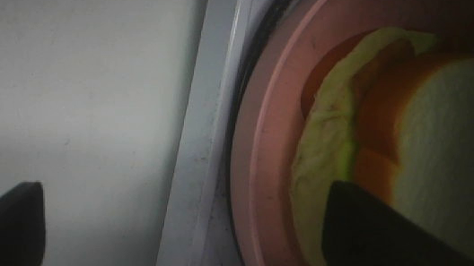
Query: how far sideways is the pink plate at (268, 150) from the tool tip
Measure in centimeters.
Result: 4.3 cm right
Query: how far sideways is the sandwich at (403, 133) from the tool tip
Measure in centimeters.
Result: 10.1 cm right
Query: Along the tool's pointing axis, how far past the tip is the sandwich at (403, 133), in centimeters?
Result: 8.4 cm
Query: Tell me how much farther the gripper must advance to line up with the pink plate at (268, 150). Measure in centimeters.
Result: 9.6 cm
